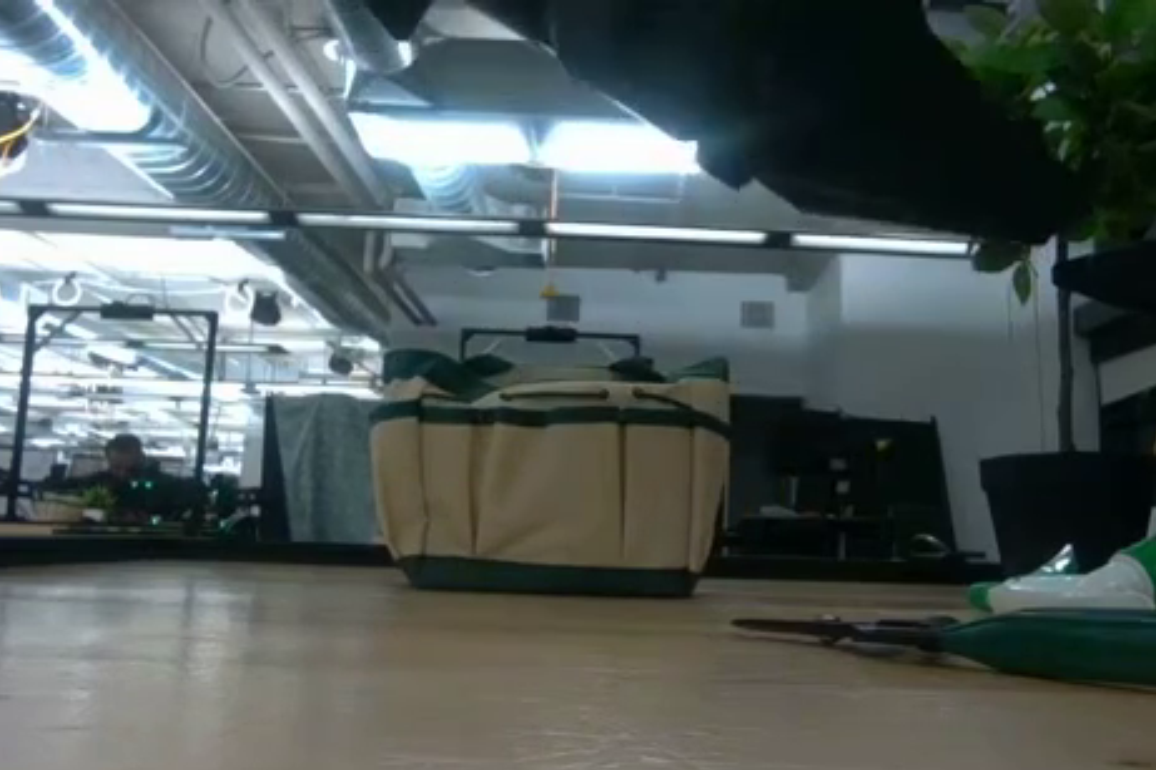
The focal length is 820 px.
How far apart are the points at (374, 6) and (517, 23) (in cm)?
4.6
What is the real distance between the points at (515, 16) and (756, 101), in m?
0.08
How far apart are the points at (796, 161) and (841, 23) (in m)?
0.03
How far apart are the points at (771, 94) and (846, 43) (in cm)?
1.8
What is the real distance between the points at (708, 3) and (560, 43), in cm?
9.2
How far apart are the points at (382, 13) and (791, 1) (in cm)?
13.9
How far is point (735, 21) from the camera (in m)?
0.14
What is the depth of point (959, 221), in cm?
23.7
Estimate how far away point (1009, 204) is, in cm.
19.6
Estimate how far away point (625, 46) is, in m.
0.15
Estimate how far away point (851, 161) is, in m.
0.20
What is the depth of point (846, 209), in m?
0.25
